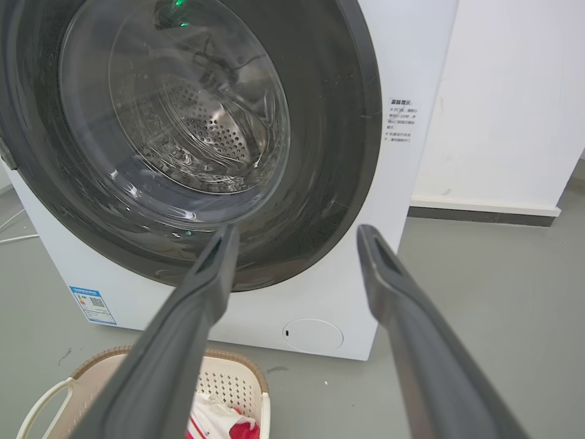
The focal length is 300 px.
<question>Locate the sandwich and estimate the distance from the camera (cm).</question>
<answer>I can't tell, because I don't see any sandwich.</answer>
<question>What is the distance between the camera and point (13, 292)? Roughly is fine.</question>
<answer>79 centimetres</answer>
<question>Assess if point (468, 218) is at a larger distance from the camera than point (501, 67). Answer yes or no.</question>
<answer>Yes</answer>
